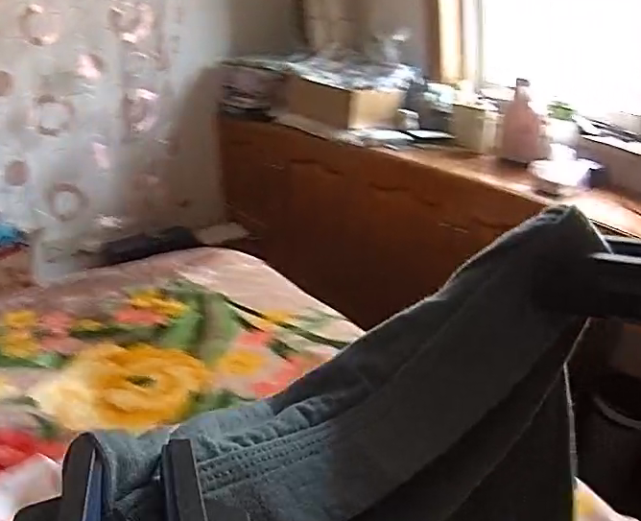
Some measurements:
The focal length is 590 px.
Is it pixel x=244, y=291 or pixel x=304, y=149 that's closer to the camera?
=> pixel x=244, y=291
Is it pixel x=596, y=102 or pixel x=199, y=186 that's closer to the camera?
=> pixel x=596, y=102
Is it pixel x=562, y=106 or pixel x=150, y=166 that's closer to the camera?
=> pixel x=562, y=106
How far away from the viewer does pixel x=633, y=205 sit?
=> 1.45 meters
From pixel x=150, y=166, how far is pixel x=199, y=186?
=> 0.24 meters
